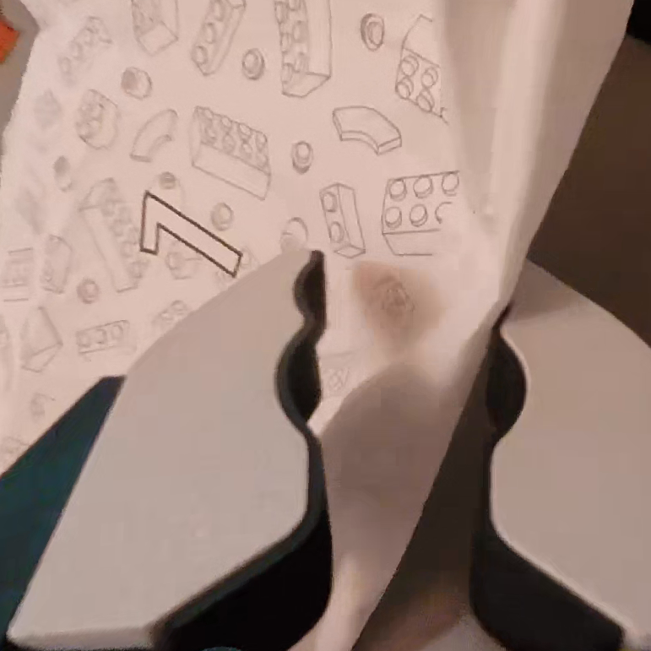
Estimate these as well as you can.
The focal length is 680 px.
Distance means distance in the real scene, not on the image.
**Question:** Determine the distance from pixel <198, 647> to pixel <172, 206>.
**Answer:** 0.113 metres

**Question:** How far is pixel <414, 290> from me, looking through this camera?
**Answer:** 0.121 metres

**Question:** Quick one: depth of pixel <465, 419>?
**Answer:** 0.179 metres

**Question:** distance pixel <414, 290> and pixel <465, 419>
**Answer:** 0.070 metres

